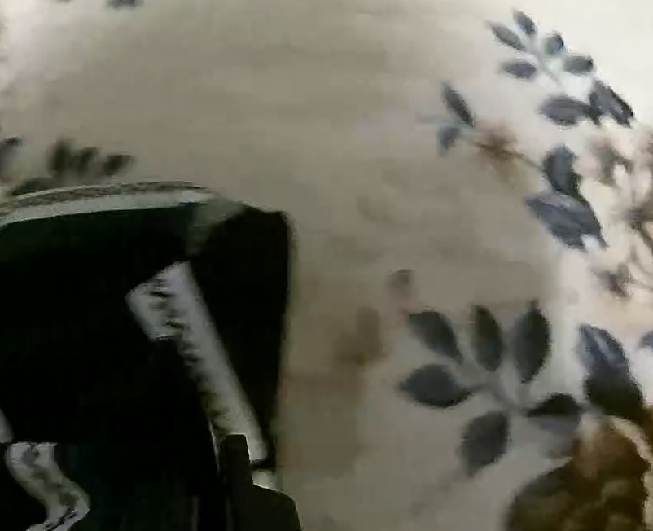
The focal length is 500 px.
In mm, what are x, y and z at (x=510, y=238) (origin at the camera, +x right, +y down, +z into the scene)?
(68, -11, 176)

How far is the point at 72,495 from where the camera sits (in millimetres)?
109

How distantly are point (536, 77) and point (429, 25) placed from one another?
0.050 m

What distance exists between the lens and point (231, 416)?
4.93 inches

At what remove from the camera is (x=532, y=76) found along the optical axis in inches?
7.52

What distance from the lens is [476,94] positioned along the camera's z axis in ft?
0.623

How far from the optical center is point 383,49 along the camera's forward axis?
0.197 m

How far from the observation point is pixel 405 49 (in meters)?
0.197

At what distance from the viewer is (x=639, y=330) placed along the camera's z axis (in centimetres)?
16.6

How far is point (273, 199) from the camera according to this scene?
0.600 ft

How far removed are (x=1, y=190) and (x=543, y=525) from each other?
262 mm

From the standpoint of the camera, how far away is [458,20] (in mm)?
199

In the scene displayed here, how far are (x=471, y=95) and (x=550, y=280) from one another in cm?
7.7

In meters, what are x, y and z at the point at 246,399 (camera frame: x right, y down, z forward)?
(-0.021, 0.036, 0.130)

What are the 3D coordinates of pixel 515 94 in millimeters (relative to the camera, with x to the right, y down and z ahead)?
(81, -71, 189)

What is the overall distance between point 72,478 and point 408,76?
0.609 ft
